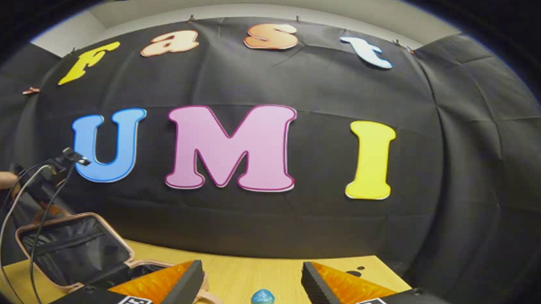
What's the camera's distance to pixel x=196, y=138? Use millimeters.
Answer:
599 mm.
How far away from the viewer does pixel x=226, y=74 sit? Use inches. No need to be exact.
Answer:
25 in.
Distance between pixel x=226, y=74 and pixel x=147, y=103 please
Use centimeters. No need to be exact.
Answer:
29 cm.
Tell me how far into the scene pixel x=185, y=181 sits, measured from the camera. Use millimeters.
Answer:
583 mm.
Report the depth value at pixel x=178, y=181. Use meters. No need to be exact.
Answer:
0.58 m.
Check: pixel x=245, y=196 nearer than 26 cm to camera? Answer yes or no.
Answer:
No.
